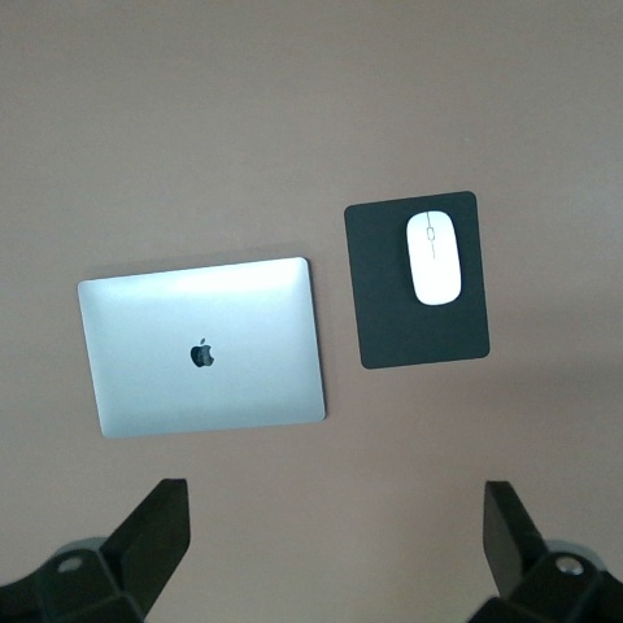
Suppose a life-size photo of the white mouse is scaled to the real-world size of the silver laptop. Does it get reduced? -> no
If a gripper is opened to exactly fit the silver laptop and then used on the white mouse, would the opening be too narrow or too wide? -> too wide
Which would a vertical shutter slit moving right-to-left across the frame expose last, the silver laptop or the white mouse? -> the silver laptop
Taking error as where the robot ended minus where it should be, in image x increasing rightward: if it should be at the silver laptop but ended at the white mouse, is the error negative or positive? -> positive
